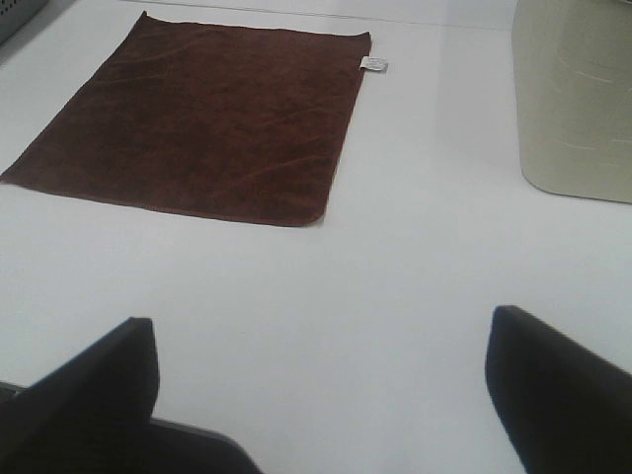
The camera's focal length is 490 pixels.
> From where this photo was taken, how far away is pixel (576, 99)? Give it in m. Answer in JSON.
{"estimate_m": 0.389}
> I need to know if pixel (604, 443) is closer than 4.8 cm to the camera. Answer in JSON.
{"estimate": false}
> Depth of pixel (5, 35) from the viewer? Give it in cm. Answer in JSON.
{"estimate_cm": 65.7}
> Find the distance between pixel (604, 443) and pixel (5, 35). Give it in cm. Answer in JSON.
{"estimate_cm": 78.8}
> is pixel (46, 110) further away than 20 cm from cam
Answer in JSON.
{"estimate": true}
